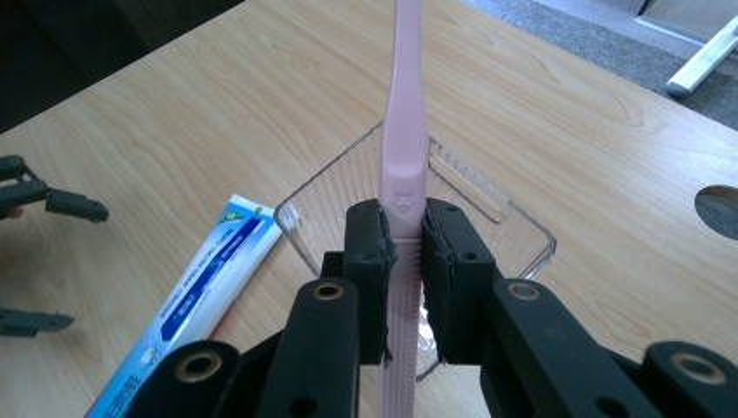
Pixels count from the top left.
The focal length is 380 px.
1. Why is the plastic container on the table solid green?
The plastic container is not green; it is clear and transparent.
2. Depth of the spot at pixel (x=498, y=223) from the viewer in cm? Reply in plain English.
In this image, the depth of the spot at pixel (x=498, y=223) is roughly 19.5 cm.
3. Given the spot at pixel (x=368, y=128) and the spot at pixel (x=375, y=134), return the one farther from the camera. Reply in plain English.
From the camera's viewpoint, the farther of the spot at pixel (x=368, y=128) and the spot at pixel (x=375, y=134) is the spot at pixel (x=368, y=128).
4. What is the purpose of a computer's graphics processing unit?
A graphics processing unit performs many calculations in parallel, chiefly to render images and video.
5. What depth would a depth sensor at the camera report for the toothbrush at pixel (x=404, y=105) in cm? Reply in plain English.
The depth of the toothbrush at pixel (x=404, y=105) is 9.7 cm.
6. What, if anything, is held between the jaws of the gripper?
The gripper is holding a pink toothbrush.
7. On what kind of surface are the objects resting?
A light wooden tabletop.
